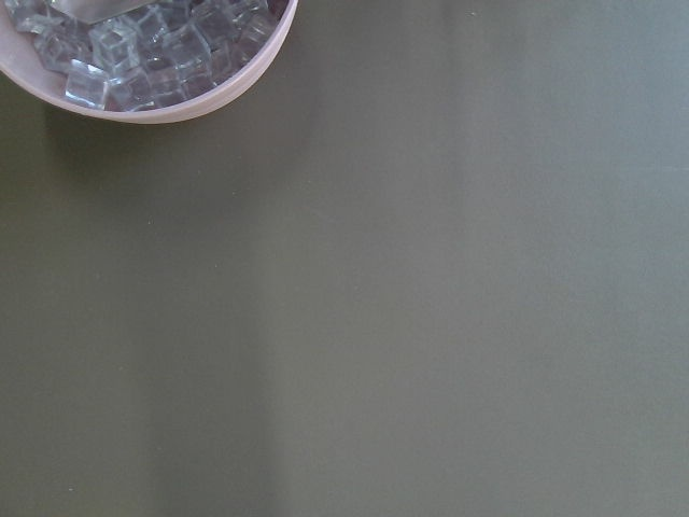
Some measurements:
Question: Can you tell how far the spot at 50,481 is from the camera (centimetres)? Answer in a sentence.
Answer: I'd estimate 35.8 cm.

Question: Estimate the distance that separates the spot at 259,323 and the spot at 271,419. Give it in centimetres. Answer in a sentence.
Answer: It's about 7.0 cm.

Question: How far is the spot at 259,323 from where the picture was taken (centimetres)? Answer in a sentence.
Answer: That's 36.2 cm.

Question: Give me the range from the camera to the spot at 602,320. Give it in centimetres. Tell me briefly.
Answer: 36.6 cm or so.

